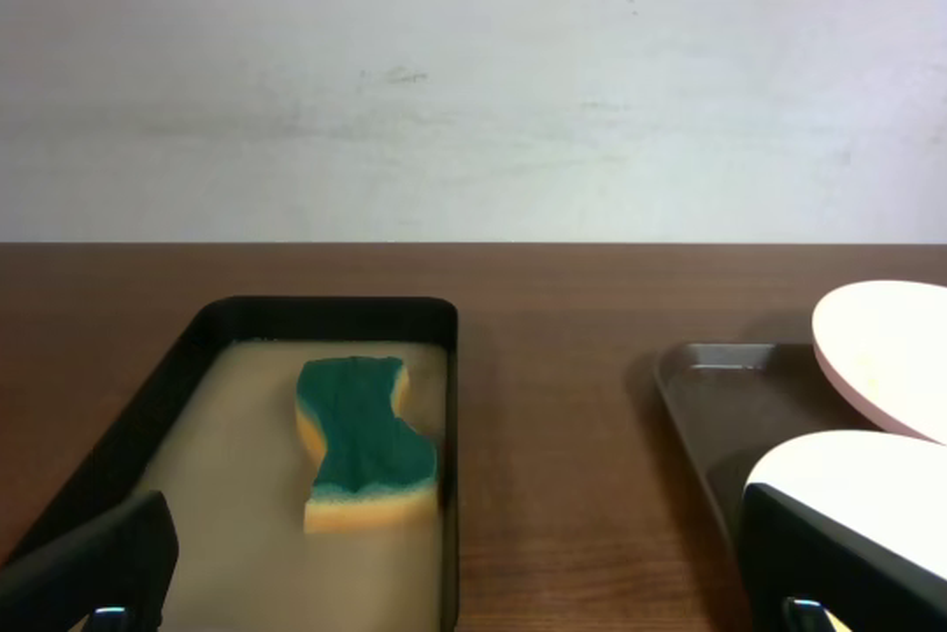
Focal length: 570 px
From the camera's perspective, should a hand pushing the sponge sideways toward the gripper start on its left or right side?
A: left
B: right
Answer: A: left
If the sponge were moved farther out on its current side of the gripper, which way would it go in the image, right or left?
A: left
B: right
Answer: A: left
